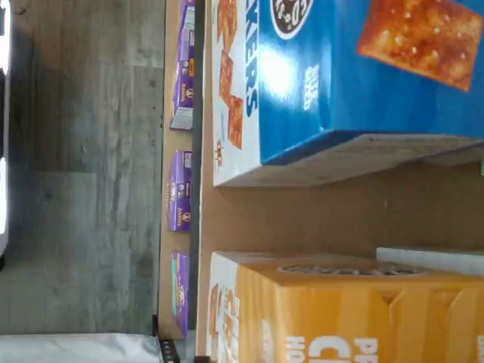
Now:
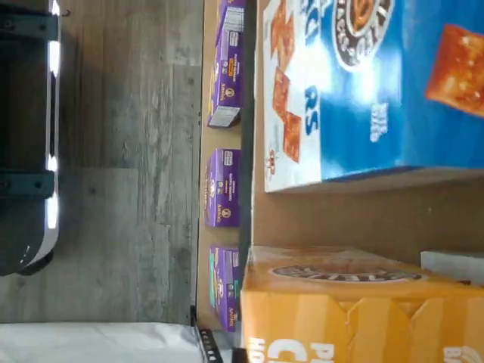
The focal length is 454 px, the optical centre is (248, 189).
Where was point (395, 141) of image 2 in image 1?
[325, 105]
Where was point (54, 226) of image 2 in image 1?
[3, 231]
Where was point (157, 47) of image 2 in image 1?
[118, 47]
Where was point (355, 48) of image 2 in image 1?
[290, 13]
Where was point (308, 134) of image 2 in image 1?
[248, 115]
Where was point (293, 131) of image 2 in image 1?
[236, 116]
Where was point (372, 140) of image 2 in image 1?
[305, 108]
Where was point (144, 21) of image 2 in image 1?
[103, 21]
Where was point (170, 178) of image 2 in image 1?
[131, 183]
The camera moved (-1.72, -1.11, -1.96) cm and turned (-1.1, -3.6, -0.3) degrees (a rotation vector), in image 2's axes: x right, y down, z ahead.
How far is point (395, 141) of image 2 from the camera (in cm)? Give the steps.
In image 1: (325, 105)
Lens distortion: small
Without the rotation = (325, 105) rotated by (1.1, 3.6, 0.3) degrees = (356, 95)
Parallax in y = 95 - 141 = -46 px
Pixels from centre = 95 - 189 = -94 px
Depth = (focal length * move down - pixels from centre * move ahead) / parallax = (454 * (-1.11) - (-94) * (-1.96)) / (-46) = (-503.94 - 184.24) / (-46) = -688.18 / (-46) = 15.0 cm
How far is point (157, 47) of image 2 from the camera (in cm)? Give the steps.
In image 1: (118, 47)
Lens distortion: small
Without the rotation = (118, 47) rotated by (1.1, 3.6, 0.3) degrees = (148, 39)
Parallax in x = 148 - 157 = -9 px, too small to triangulate
Estimated depth ≈ 106.9 cm
